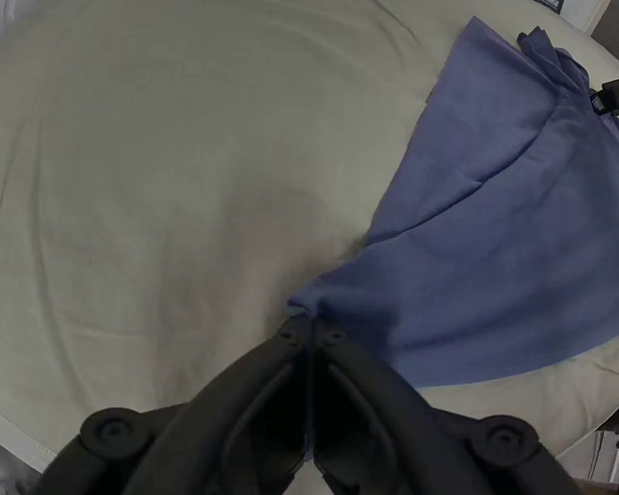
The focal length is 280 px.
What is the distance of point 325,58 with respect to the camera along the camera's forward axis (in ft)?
0.619

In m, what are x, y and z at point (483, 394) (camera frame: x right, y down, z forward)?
(0.090, 0.082, 0.119)

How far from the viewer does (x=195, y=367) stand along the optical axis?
11.4cm

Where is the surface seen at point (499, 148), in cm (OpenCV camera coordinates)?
(14.4, -6.9, 17.1)

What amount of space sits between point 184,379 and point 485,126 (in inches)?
10.03

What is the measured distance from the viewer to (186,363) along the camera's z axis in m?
0.114

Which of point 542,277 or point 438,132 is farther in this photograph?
point 438,132

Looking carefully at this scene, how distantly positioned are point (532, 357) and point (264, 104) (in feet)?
0.750

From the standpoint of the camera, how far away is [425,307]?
0.437ft

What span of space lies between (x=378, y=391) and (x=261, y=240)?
0.089m

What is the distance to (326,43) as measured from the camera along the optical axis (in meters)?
0.197

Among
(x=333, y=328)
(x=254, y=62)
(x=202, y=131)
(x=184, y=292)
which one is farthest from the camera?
(x=254, y=62)

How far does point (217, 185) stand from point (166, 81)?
109 mm

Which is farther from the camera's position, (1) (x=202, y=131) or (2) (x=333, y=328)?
(1) (x=202, y=131)

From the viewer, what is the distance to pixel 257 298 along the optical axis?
4.98 inches

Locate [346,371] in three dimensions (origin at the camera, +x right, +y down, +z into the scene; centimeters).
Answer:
(1.1, 3.7, 8.0)

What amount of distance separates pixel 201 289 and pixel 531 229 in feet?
0.652

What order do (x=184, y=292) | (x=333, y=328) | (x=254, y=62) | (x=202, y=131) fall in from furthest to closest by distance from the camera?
(x=254, y=62) → (x=202, y=131) → (x=184, y=292) → (x=333, y=328)

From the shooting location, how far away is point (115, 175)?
14.0 centimetres

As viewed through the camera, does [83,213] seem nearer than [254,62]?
Yes

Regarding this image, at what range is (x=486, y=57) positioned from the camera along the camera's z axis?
0.220 meters

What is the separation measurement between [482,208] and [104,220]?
0.222 m

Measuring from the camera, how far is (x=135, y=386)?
10.7cm
